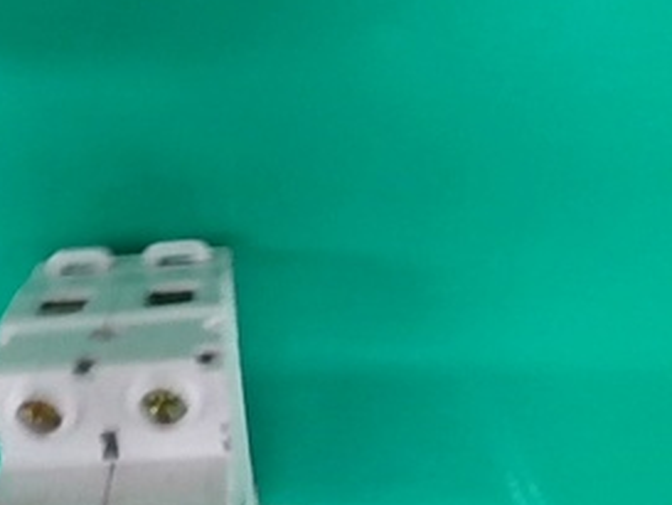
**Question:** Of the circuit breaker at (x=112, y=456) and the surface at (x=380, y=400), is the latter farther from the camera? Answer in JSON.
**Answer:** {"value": true}

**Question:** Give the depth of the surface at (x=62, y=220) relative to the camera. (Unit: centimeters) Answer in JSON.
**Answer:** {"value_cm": 16.7}

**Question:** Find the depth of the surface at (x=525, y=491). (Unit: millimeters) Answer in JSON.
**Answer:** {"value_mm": 198}

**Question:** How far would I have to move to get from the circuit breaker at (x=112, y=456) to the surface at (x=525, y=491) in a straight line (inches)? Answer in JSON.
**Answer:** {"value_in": 3.6}

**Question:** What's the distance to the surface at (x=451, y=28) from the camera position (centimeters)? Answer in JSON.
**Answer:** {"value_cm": 15.9}

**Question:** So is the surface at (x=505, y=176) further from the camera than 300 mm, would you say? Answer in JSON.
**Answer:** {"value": false}

